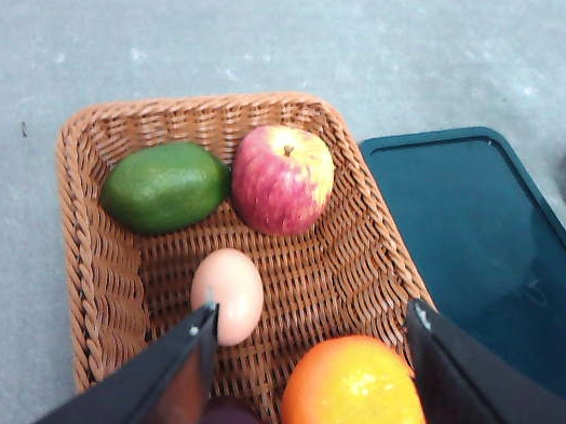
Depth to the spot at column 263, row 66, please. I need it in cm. It's about 48.7cm away.
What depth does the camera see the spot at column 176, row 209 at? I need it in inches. Approximately 12.8in.
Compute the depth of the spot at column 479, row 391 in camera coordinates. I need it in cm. It's roughly 8.3cm from the lens.
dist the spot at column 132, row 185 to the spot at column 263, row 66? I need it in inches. Estimated: 9.0in.
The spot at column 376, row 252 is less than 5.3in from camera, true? No.
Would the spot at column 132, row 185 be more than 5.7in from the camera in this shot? Yes.
